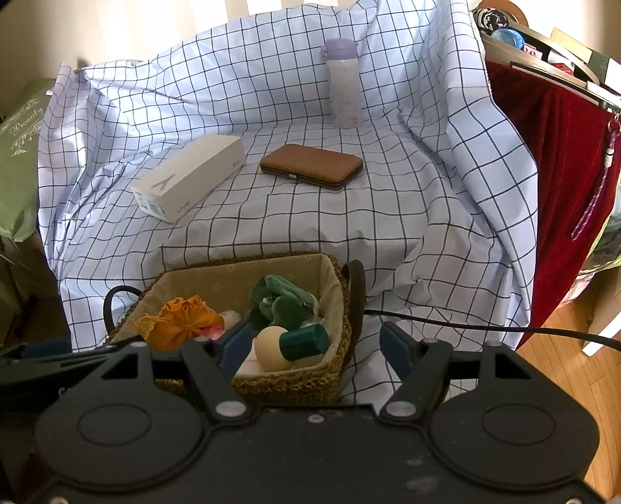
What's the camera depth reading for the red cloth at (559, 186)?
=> 24.1 centimeters
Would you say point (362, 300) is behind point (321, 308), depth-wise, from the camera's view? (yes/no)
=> No
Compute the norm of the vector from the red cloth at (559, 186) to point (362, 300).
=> 26.9 centimeters
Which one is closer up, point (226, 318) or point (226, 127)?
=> Point (226, 318)
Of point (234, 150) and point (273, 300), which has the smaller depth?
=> Point (273, 300)
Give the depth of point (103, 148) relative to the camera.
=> 50.0 centimeters
